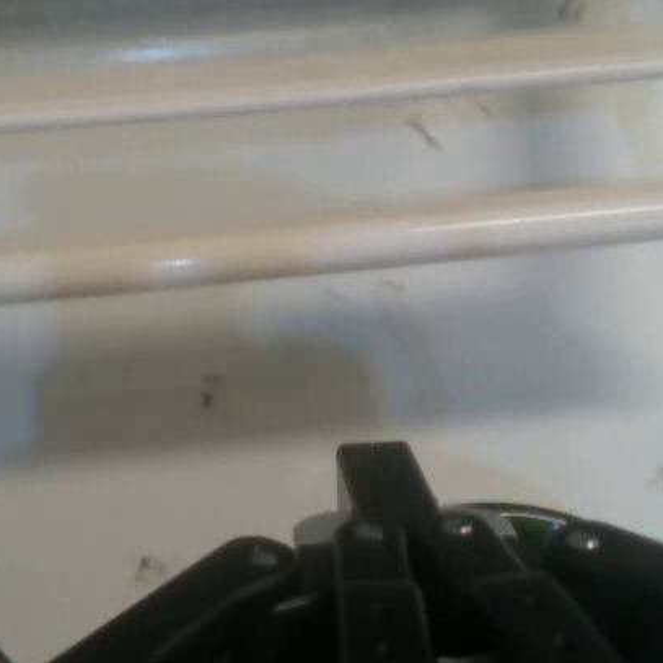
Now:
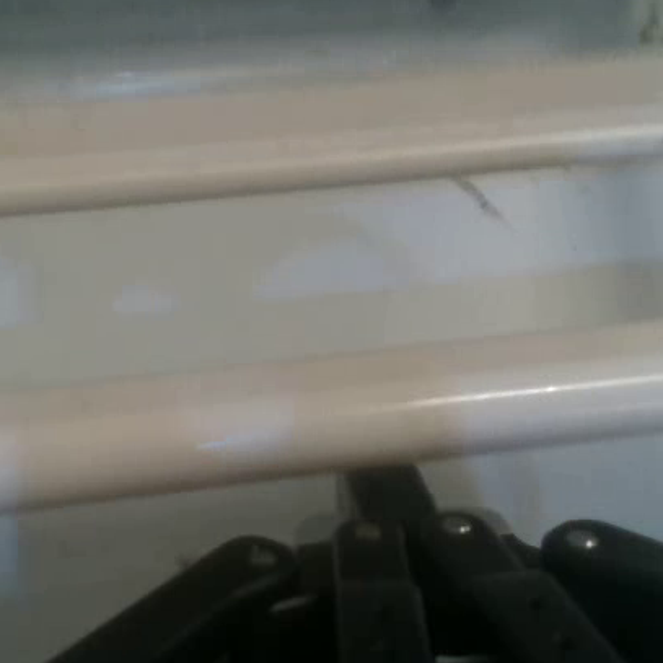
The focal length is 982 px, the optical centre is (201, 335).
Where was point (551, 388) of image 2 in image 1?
[416, 231]
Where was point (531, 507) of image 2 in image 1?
[448, 350]
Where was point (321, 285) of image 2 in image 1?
[307, 200]
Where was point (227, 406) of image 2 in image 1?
[232, 239]
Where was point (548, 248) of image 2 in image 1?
[474, 173]
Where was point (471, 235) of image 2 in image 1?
[419, 164]
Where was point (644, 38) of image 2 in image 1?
[561, 14]
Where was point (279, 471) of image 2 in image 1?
[261, 276]
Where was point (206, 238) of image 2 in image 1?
[224, 166]
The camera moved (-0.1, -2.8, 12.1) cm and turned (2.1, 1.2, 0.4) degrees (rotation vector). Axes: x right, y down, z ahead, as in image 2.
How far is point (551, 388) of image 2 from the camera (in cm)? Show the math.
In image 1: (416, 231)
Lens distortion: small
Without the rotation = (416, 231) rotated by (-2.1, -1.2, -0.4) degrees = (393, 266)
Disparity in x = 393 − 551 = -158 px
Pixels from centre = 393 − 201 = 192 px
Depth = (focal length × move right − pixels from centre × move ahead) ÷ disparity = (982 × (-0.1) − 192 × 12.1) ÷ (-158) = (-98.2 − 2323.2) ÷ (-158) = -2421.4 ÷ (-158) = 15.3 cm
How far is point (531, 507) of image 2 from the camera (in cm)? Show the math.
In image 1: (448, 350)
Lens distortion: small
Without the rotation = (448, 350) rotated by (-2.1, -1.2, -0.4) degrees = (427, 384)
Disparity in y = 384 − 507 = -123 px
Pixels from centre = 384 − 335 = 49 px
Depth = (focal length × move down − pixels from centre × move ahead) ÷ disparity = (982 × (-2.8) − 49 × 12.1) ÷ (-123) = (-2749.6 − 592.9) ÷ (-123) = -3342.5 ÷ (-123) = 27.2 cm
